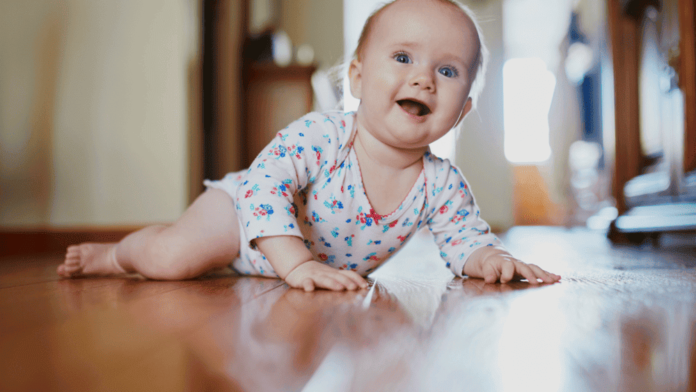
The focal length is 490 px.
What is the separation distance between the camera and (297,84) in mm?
2451

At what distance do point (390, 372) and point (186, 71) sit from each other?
1921 mm

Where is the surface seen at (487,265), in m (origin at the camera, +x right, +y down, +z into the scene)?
(0.20, 0.10, 0.71)

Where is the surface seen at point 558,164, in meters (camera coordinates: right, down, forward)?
(2.26, -0.34, 5.31)

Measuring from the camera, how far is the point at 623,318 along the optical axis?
16.8 inches

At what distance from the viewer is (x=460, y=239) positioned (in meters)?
0.82

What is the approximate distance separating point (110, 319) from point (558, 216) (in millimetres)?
5509

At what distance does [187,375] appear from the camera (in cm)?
27

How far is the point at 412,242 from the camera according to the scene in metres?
2.23

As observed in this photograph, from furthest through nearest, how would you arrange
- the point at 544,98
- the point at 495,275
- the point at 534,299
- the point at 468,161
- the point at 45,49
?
the point at 544,98 > the point at 468,161 > the point at 45,49 > the point at 495,275 > the point at 534,299

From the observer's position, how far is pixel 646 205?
184 centimetres

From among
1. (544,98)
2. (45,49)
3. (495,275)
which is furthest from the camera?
(544,98)

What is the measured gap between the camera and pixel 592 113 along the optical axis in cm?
417

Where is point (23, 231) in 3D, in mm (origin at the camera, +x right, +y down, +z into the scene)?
(-1020, 112, 1552)

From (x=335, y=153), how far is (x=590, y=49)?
4.15m

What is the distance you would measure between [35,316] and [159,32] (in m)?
1.69

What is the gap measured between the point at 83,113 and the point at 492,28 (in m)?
3.31

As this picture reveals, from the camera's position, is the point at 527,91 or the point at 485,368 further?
the point at 527,91

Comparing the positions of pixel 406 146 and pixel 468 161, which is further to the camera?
pixel 468 161

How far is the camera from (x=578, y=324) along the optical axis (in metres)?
0.40

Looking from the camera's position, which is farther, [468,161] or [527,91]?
[527,91]

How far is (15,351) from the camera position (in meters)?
0.33

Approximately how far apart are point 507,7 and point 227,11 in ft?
10.5
